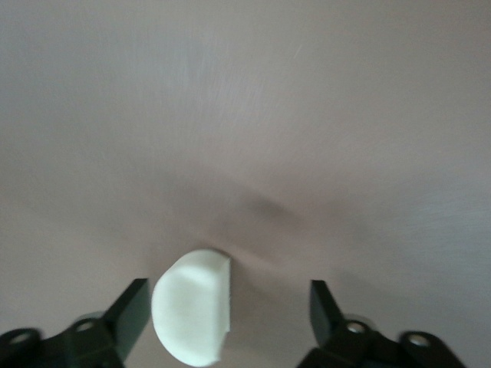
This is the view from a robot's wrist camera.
Please say if the pale bun located at (191, 307) is on the left or right of the tool.
a: left
b: right
Answer: a
Tell me the distance from the viewpoint to the pale bun located at (191, 307).
a: 4 inches
b: 12 inches
c: 7 inches
Answer: c
